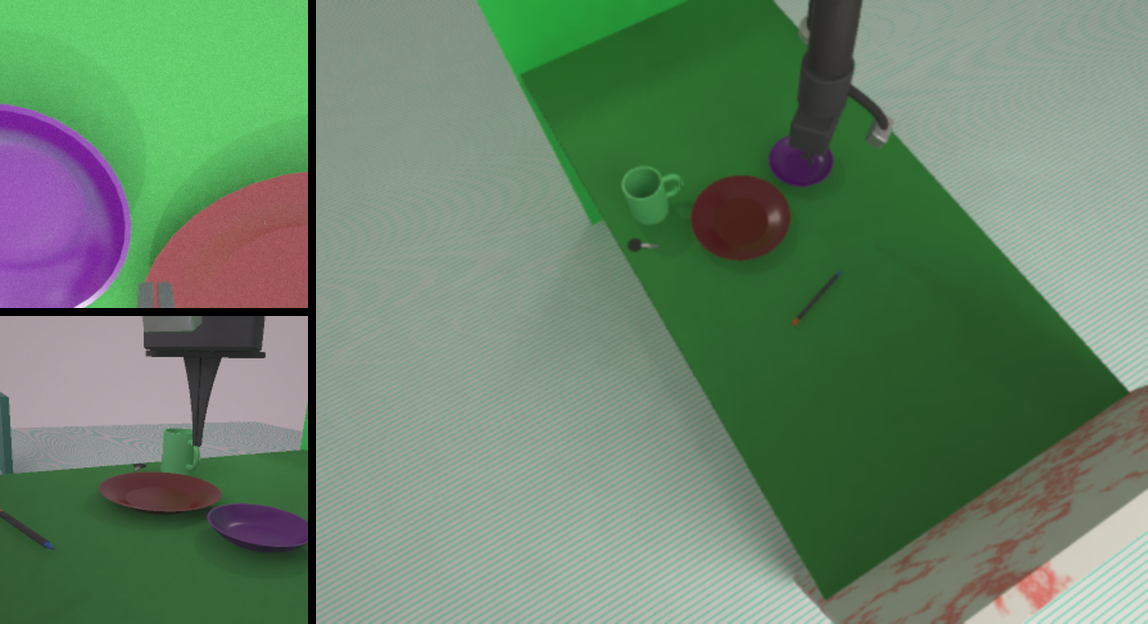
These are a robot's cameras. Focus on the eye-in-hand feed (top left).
Prompt: Robot, how far are your fingertips from the bowl near (3, 210)? Use cm.
Response: 14.1

